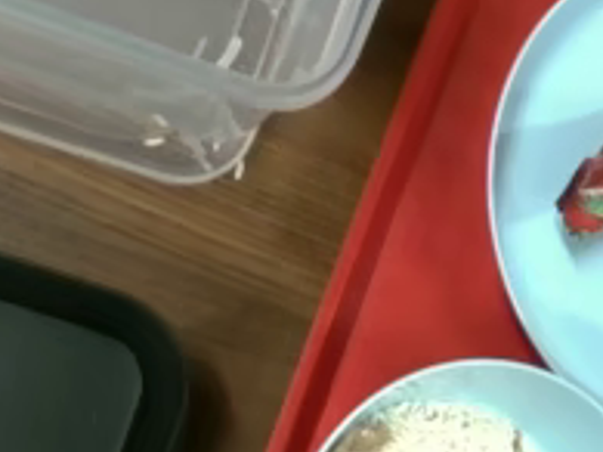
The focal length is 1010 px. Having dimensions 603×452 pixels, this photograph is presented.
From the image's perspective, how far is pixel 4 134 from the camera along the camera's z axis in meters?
0.317

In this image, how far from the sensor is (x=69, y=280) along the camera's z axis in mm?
292

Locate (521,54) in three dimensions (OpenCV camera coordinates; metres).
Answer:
(0.073, -0.057, 0.332)

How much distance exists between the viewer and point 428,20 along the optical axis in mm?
346

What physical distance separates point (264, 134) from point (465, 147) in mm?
68

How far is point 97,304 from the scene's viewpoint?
302 mm

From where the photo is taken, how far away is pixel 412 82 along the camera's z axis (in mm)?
338

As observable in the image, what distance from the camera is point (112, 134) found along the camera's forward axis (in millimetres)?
320

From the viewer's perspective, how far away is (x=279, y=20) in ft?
1.098

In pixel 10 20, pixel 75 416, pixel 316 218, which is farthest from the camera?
pixel 316 218

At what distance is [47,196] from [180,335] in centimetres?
5.6

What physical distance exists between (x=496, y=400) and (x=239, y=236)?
0.317ft

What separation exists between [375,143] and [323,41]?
0.329ft

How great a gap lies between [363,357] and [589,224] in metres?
0.087

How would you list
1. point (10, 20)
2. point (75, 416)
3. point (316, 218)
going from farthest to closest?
point (316, 218)
point (75, 416)
point (10, 20)

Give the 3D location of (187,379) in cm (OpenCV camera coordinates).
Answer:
(-3.2, 4.5, 30.0)

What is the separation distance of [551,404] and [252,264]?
0.342 ft

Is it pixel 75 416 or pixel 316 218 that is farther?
pixel 316 218

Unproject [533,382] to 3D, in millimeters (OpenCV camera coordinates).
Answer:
(70, 47, 293)

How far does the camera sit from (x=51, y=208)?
0.317 m

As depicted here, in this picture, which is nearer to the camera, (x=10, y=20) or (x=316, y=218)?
(x=10, y=20)

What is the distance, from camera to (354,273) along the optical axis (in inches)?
12.73
